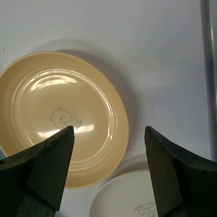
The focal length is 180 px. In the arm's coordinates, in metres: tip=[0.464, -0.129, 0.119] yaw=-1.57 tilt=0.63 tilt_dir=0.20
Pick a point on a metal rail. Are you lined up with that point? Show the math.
Metal rail: at (213, 81)
Going straight down, the gripper lands at: (120, 106)
Offset right in the image ≈ 0.118 m
Offset up in the image ≈ 0.029 m
Image right, in the arm's axes = (cos(yaw), sin(yaw)) = (cos(-1.57), sin(-1.57)) = (0.001, -1.000)
Image up, in the arm's axes = (-sin(yaw), cos(yaw)) = (1.000, 0.001)
Move = offset right × image right + offset up × image up = 0.118 × (0.001, -1.000) + 0.029 × (1.000, 0.001) = (0.029, -0.118) m
Target = tip + move = (0.464, -0.129) + (0.029, -0.118) = (0.493, -0.247) m
Distance to move = √(0.029² + (-0.118)²) = 0.122 m
Lined up (within 0.02 m)? 0.122 ≥ 0.02, so no
